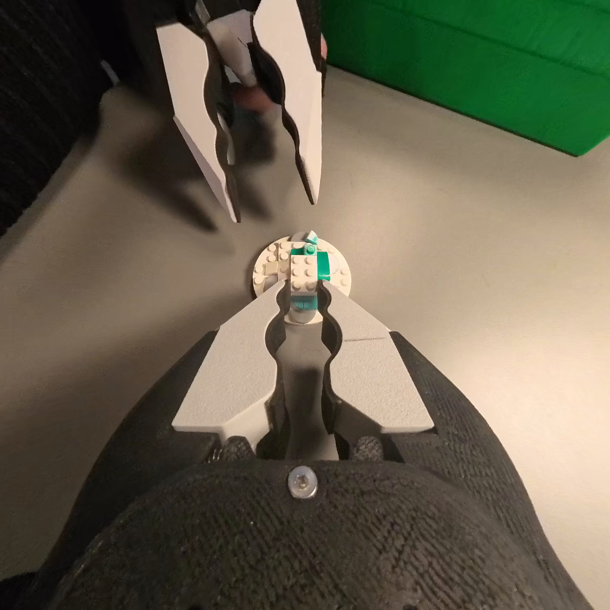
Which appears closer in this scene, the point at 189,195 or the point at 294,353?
the point at 294,353

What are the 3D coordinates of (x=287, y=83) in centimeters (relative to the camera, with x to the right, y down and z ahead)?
(-1.0, -11.7, 13.6)

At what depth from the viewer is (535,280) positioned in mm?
174

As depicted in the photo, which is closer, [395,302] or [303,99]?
[303,99]

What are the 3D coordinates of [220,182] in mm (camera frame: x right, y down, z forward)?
(-50, -72, 150)

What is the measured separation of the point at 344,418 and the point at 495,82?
0.281m

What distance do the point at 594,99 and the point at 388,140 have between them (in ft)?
0.457

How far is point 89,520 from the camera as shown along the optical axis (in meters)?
0.048

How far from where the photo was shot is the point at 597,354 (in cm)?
15.7

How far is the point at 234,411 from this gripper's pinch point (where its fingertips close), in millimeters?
97

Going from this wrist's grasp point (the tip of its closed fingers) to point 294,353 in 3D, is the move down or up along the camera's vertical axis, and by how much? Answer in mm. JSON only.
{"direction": "down", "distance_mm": 42}

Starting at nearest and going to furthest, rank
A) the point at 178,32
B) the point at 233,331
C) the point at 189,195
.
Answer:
the point at 233,331
the point at 178,32
the point at 189,195

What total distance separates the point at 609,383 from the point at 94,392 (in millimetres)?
296

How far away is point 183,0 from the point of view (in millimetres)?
132

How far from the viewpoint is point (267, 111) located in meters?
0.229

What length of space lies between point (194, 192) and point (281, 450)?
0.187 m

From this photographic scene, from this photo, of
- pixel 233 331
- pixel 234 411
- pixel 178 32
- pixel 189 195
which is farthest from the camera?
pixel 189 195

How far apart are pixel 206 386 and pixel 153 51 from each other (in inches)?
6.94

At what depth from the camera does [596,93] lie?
0.179 meters

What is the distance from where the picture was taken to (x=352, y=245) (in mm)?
181

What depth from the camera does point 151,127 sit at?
0.715ft

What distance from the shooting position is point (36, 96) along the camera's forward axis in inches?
6.22

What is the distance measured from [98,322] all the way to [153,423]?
0.421 feet

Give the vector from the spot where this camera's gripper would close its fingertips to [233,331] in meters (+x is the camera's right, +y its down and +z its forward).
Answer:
(-0.026, 0.023, -0.058)

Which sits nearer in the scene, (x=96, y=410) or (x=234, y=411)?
(x=234, y=411)

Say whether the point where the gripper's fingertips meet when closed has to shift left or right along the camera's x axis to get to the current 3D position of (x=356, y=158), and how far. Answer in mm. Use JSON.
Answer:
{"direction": "right", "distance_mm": 43}

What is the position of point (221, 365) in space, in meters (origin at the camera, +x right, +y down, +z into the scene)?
(-0.026, 0.019, 0.082)
